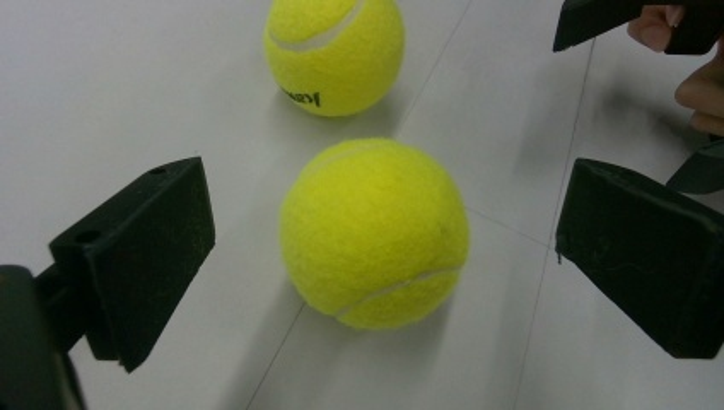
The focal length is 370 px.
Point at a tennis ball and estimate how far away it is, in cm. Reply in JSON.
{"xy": [373, 229], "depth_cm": 10.3}
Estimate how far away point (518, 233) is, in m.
0.181
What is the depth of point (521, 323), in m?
0.158
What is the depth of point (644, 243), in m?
0.062
